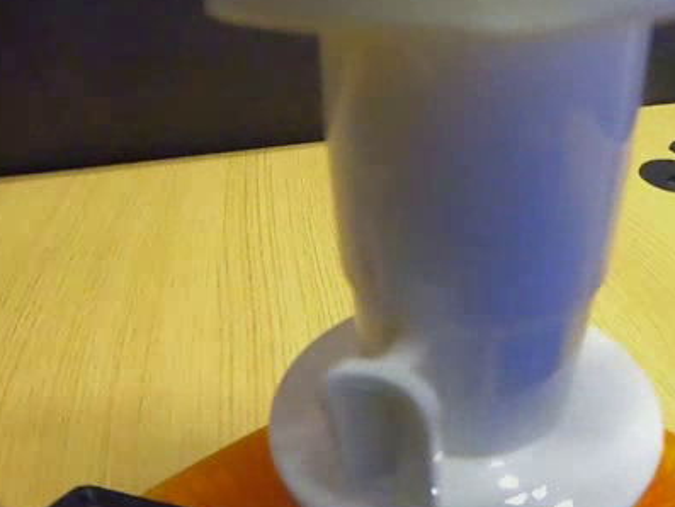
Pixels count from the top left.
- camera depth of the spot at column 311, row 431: 89 mm
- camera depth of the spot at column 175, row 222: 366 mm
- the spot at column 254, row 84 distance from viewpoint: 398 mm
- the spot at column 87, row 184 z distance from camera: 412 mm
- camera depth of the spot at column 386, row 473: 79 mm
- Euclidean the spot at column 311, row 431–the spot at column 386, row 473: 16 mm
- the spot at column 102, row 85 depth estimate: 374 mm
